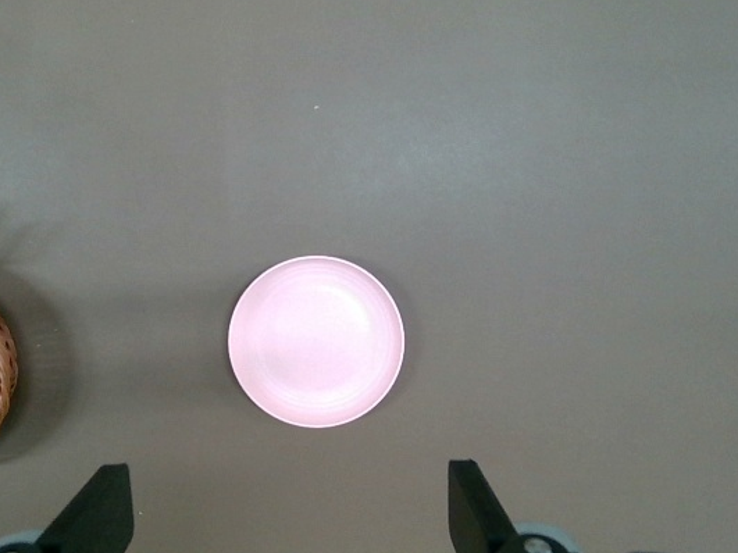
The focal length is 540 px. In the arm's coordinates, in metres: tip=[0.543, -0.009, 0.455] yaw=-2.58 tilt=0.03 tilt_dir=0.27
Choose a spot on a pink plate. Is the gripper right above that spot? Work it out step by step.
Pink plate: at (317, 339)
Going straight down, the gripper lands at: (324, 286)
Offset right in the image ≈ -0.008 m
Offset up in the image ≈ -0.060 m
Image right, in the arm's axes = (cos(yaw), sin(yaw)) = (cos(-2.58), sin(-2.58)) = (-0.846, -0.533)
Image up, in the arm's axes = (-sin(yaw), cos(yaw)) = (0.533, -0.846)
Move = offset right * image right + offset up * image up = -0.008 * (-0.846, -0.533) + (-0.060) * (0.533, -0.846) = (-0.025, 0.055) m
Goal = tip + move = (0.543, -0.009) + (-0.025, 0.055) = (0.518, 0.046) m
Length of the move = sqrt((-0.025)^2 + 0.055^2) = 0.060 m
Lined up (within 0.02 m)? 0.060 >= 0.02, so no
